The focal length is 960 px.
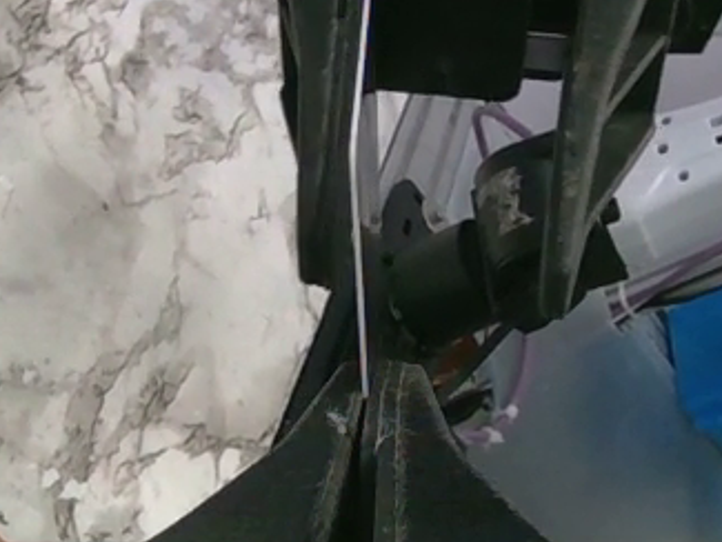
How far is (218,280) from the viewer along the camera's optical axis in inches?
18.30

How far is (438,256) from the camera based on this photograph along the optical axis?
0.541m

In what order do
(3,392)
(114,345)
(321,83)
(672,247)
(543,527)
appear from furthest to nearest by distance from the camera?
1. (543,527)
2. (672,247)
3. (114,345)
4. (3,392)
5. (321,83)

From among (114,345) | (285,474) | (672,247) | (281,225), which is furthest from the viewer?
(281,225)

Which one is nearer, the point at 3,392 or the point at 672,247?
the point at 3,392

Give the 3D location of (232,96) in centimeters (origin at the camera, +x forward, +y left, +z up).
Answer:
(53.4, 7.0, 9.6)

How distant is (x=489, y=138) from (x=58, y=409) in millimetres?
516

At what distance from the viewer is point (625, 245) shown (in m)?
0.477

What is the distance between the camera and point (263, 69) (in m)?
0.570

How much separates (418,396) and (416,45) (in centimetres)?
13.5

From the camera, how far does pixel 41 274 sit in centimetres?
38.3

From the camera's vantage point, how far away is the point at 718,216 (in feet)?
1.525

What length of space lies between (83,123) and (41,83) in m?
0.024

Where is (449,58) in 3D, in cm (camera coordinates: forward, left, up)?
(23.9, -2.2, 5.3)

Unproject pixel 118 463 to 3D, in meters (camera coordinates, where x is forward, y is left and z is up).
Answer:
(0.378, 0.093, -0.074)

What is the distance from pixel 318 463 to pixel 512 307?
413 millimetres

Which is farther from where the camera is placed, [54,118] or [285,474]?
[54,118]

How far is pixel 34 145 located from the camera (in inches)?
15.99

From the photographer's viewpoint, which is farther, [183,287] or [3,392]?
[183,287]

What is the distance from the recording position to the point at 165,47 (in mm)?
501

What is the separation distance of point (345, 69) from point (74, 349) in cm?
23.0

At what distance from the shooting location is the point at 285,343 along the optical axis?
486 millimetres

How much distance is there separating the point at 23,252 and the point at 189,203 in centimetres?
10.4
